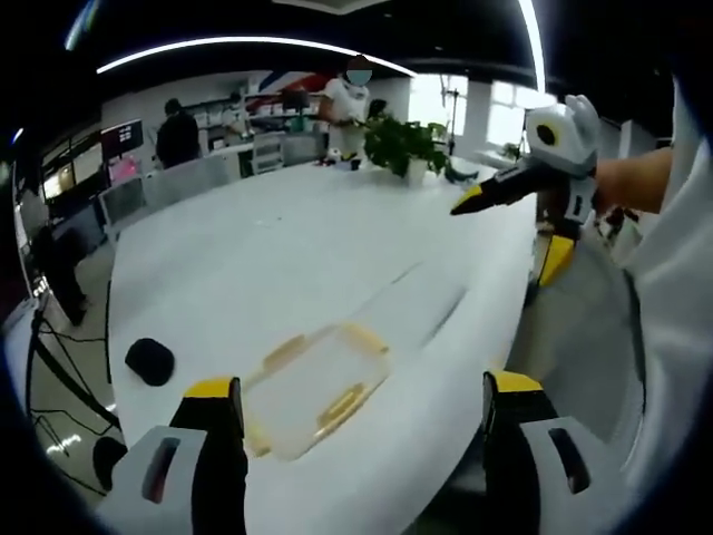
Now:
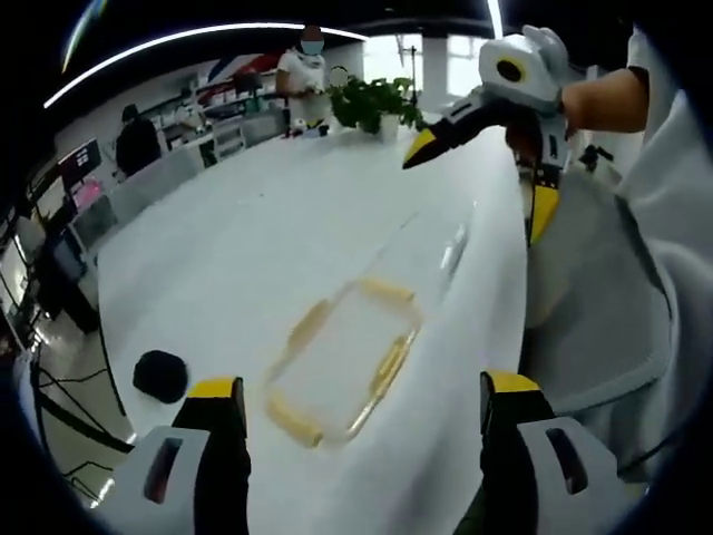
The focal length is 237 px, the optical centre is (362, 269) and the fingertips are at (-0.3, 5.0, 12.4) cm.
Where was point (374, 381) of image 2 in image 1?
[323, 417]
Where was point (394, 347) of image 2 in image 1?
[349, 393]
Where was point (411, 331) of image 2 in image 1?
[374, 381]
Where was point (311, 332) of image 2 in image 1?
[284, 360]
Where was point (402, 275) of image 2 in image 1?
[384, 327]
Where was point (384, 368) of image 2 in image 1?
[335, 408]
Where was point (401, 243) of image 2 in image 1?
[393, 295]
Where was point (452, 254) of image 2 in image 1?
[440, 315]
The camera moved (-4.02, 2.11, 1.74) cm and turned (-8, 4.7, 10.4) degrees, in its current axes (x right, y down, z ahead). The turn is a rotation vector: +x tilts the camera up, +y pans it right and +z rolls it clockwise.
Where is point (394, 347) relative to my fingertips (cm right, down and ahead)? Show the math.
In image 1: (349, 393)
Lens distortion: small
With the camera's turn undone = (349, 393) rotated by (8, -4.7, -10.4) degrees = (349, 356)
Shift in x = 349 - 394 = -45 px
Pixels from centre = 349 - 362 = -13 px
Depth = (focal length * move right - pixels from centre * move ahead) / shift = (237 * (-4.02) - (-13) * 1.74) / (-45) = (-952.74 - (-22.62)) / (-45) = -930.12 / (-45) = 20.7 cm
Right of the camera ~ 2.9 cm
Down from the camera ~ 7.1 cm
Offset = (right, down, depth) - fingertips = (2.9, 7.1, 20.7) - (-0.3, 5.0, 12.4) = (3.2, 2.1, 8.3) cm
Is that point where the fingertips would close? no
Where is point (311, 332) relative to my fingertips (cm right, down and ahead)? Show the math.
In image 1: (284, 360)
Lens distortion: too large to triangulate
Estimated depth ~ 25.5 cm
Right of the camera ~ -5.8 cm
Down from the camera ~ 7.1 cm
Offset = (right, down, depth) - fingertips = (-5.8, 7.1, 25.5) - (-0.3, 5.0, 12.4) = (-5.5, 2.1, 13.1) cm
Is that point where the fingertips would close? no
